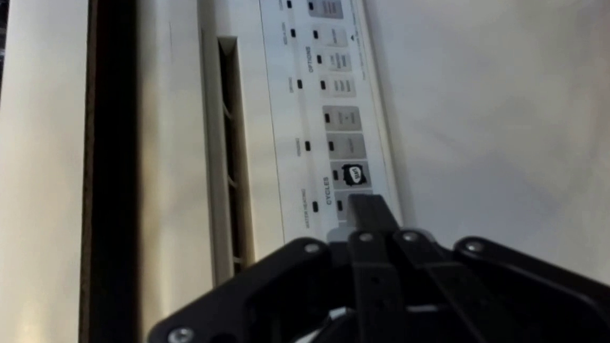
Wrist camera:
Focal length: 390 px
1. Quick one: depth of the spot at pixel (x=142, y=276) (centimetres)? Roughly is fine. Digits only.
18
2. Compare the spot at pixel (x=568, y=177) with the spot at pixel (x=257, y=209): which one is closer to the camera?
spot at pixel (x=257, y=209)
3. Work out how far the control strip at pixel (x=286, y=130) is from the camera's viewpoint. [centimetres] Roughly is fine. Digits only.
23
4. Range to the spot at pixel (x=26, y=232) (centimetres)? Roughly is fine. Digits only.
14
5. If I'm looking through this camera, how far away is the spot at pixel (x=63, y=86) (centimetres)? Roughly is fine. Digits only.
16
